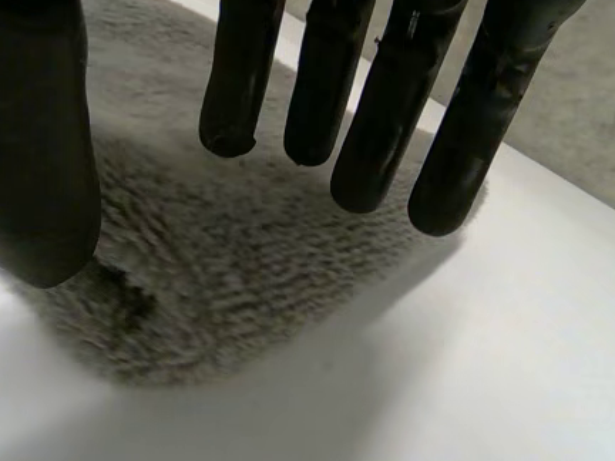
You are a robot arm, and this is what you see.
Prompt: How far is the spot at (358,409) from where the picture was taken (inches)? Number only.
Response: 6.0

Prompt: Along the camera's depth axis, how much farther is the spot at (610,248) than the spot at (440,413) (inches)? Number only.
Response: 10.6

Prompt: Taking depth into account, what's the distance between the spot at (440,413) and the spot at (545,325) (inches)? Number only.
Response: 4.3

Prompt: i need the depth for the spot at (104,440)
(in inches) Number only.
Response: 4.3

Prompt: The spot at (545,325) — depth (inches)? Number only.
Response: 10.0

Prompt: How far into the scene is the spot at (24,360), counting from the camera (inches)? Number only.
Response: 4.5

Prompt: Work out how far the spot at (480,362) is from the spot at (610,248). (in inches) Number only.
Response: 11.4

